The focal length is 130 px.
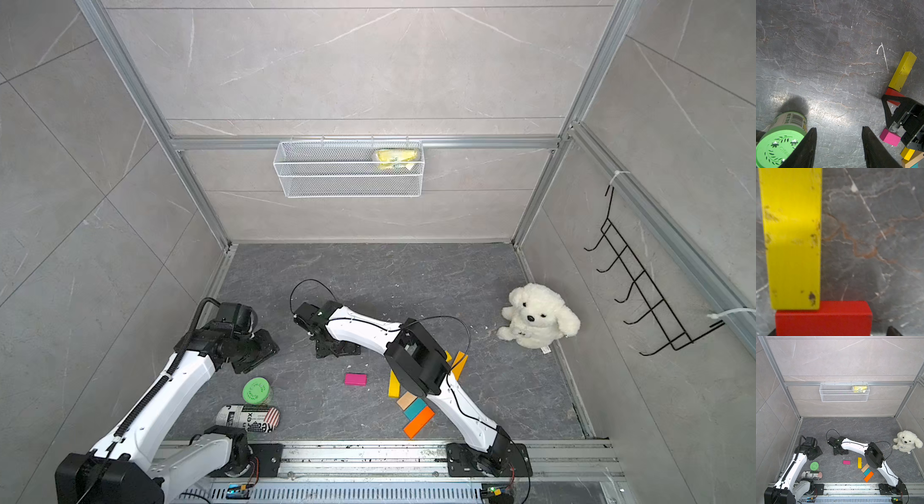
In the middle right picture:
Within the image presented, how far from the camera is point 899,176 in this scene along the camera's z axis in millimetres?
75

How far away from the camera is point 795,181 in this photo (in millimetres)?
58

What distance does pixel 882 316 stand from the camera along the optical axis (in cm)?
9.2

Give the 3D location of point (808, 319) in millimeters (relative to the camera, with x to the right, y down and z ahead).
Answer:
(-18, 36, 71)

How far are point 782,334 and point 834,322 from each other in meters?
0.031

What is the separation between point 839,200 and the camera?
74 millimetres

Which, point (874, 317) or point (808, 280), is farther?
point (874, 317)

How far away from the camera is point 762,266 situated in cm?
7.8

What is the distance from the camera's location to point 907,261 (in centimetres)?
8.6

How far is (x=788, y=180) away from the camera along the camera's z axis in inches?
2.28

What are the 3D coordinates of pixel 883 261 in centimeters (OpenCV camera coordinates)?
(2.9, 0.7, 8.4)

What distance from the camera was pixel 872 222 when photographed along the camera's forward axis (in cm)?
7.9

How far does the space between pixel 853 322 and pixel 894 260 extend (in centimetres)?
4.6

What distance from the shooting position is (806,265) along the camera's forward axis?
6.5 cm

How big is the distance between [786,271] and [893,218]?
0.069m

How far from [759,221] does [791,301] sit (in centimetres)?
4.6

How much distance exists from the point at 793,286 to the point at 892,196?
0.242ft

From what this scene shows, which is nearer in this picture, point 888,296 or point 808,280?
point 808,280

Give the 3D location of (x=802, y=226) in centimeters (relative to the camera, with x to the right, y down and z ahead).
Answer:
(-1.8, -1.1, 6.2)

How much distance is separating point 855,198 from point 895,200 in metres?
0.024
